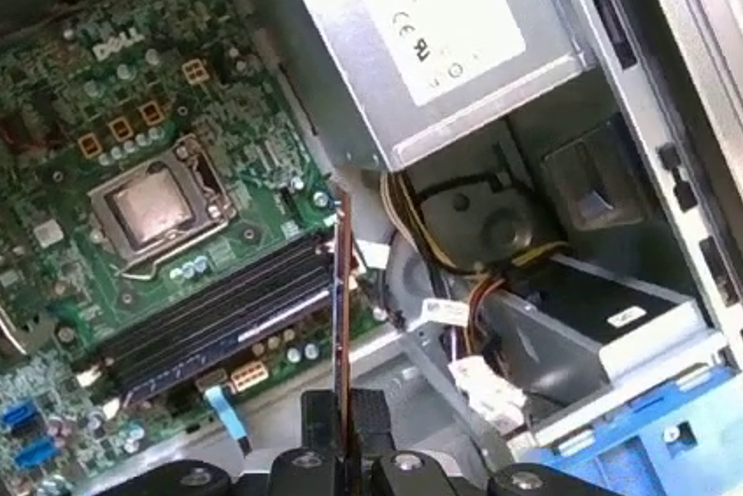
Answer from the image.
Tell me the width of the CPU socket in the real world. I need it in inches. approximately 2.6 inches
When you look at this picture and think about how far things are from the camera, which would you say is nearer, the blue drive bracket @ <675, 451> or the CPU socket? the blue drive bracket
